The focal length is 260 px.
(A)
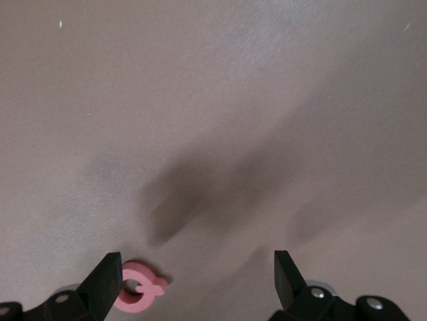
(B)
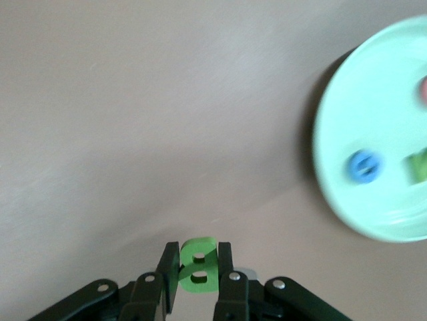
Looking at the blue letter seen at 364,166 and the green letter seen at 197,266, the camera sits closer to the green letter.
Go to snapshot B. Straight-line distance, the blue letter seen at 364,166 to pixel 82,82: 26.8 cm.
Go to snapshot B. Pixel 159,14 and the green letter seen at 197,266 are 20.0 cm apart.
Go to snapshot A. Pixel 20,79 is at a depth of 15.5 cm.
